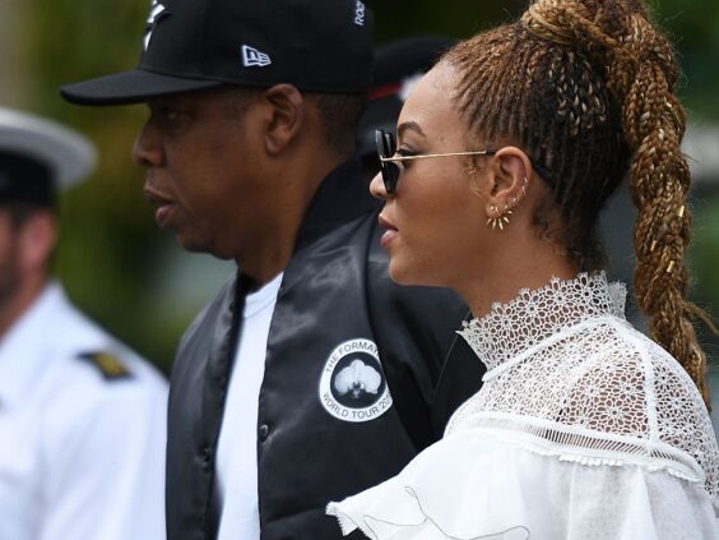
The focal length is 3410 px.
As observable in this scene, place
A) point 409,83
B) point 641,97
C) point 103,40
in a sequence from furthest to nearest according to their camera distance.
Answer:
point 103,40 → point 409,83 → point 641,97

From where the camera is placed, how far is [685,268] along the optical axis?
471 centimetres

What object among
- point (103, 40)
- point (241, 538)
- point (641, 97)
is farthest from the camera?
point (103, 40)

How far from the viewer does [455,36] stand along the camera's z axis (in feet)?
45.4

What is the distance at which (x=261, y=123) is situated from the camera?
5.75 meters

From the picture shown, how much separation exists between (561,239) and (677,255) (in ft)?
0.52

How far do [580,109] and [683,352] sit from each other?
362 mm

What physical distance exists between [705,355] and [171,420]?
4.88 feet

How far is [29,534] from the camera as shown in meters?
8.69

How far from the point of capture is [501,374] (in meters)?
4.49

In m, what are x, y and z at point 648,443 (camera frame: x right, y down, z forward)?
(0.35, 0.21, 4.09)

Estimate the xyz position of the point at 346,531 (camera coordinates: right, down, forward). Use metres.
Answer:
(-0.02, 0.35, 4.56)

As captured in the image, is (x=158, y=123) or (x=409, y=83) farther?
(x=409, y=83)

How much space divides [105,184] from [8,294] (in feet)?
22.9

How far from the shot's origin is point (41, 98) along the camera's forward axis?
17030 millimetres

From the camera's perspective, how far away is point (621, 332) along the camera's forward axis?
14.3 feet

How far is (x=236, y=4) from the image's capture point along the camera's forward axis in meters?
5.68

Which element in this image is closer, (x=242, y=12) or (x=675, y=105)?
(x=675, y=105)

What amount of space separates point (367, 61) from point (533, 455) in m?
1.81

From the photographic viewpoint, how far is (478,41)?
4.81 m

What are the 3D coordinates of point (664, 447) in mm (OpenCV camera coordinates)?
(367, 213, 4098)

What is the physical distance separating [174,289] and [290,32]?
12689 millimetres

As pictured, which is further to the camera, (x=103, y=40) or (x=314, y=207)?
(x=103, y=40)
